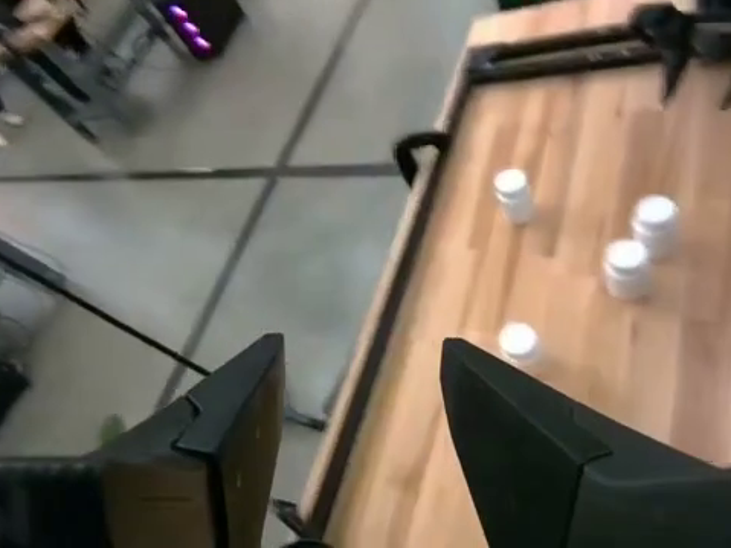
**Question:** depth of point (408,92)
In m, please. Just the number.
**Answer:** 2.32

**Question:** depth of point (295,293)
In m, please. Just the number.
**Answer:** 1.95

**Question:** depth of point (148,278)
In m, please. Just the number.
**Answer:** 2.41

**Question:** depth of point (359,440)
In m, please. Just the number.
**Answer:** 0.62

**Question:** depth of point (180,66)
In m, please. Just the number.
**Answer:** 3.55

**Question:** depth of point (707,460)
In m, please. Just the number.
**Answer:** 0.47

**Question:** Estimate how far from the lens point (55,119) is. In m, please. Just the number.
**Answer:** 4.07

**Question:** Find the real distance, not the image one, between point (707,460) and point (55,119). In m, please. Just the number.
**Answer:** 4.93

